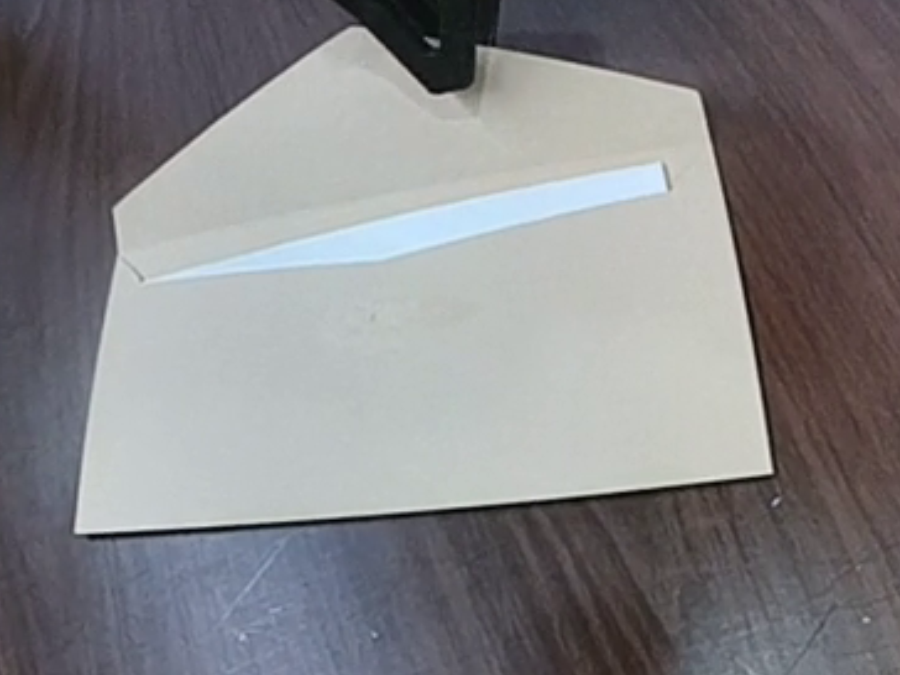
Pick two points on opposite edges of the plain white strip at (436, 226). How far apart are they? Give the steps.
Actual size ≈ 15.0 cm
Opposite edges: (229, 276), (665, 172)
Size in the image = √((665 - 229)² + (276 - 172)²) = 448 px
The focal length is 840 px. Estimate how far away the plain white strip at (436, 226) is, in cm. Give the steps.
Distance = focal length × actual size / size in the image = 840 × 15.0 / 448 = 28.1 cm
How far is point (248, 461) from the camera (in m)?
0.252
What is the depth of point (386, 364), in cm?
25.3
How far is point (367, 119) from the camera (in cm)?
29.1
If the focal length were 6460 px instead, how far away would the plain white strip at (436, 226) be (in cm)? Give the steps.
Distance = focal length × actual size / size in the image = 6460 × 15.0 / 448 = 216.3 cm
